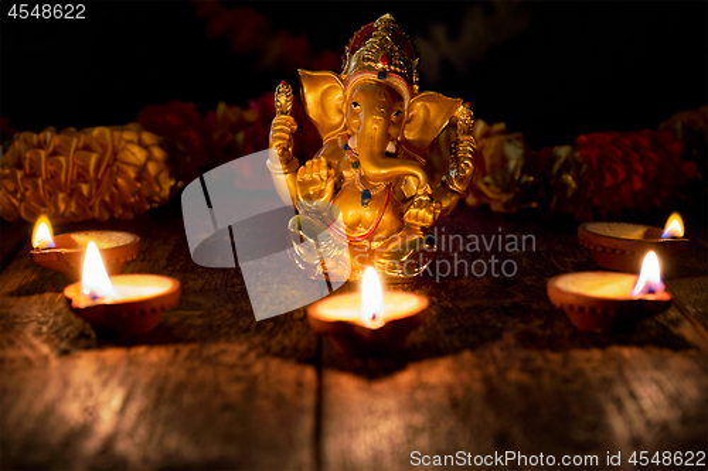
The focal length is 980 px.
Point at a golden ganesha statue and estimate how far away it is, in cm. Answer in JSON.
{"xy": [370, 159], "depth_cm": 57.8}
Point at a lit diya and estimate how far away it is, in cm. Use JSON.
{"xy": [611, 296], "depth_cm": 52.5}
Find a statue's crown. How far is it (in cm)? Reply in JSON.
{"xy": [383, 51], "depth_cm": 57.6}
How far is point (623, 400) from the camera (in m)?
0.461
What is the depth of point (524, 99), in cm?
81.6
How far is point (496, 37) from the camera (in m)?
0.797
